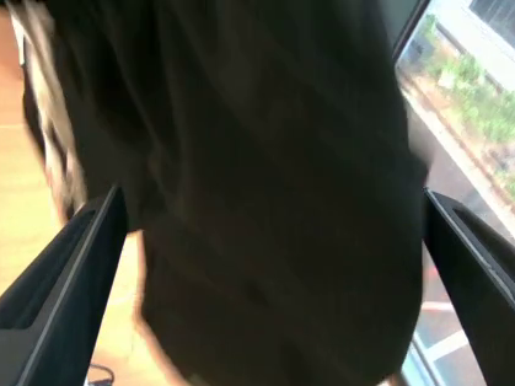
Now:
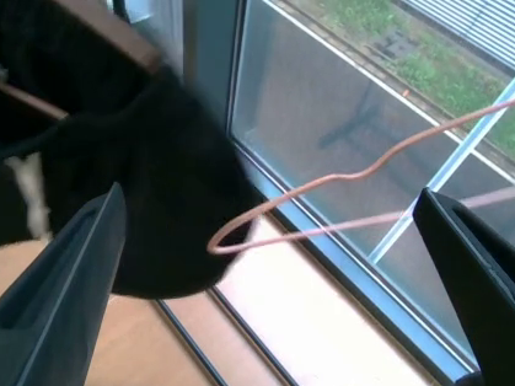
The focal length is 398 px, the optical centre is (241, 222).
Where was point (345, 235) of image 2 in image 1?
hidden
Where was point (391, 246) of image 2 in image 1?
[437, 356]
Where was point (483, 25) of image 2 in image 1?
out of view
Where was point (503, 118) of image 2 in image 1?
out of view
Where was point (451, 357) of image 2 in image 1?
out of view
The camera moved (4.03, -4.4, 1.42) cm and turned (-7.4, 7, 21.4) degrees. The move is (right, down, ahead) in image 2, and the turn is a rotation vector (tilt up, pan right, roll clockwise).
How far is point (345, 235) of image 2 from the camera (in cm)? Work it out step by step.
Match in image 1: hidden, so can't triangulate
Estimated depth ≈ 132.5 cm
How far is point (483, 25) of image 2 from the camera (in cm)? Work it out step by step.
Match in image 1: out of view, so can't triangulate
Estimated depth ≈ 72.6 cm
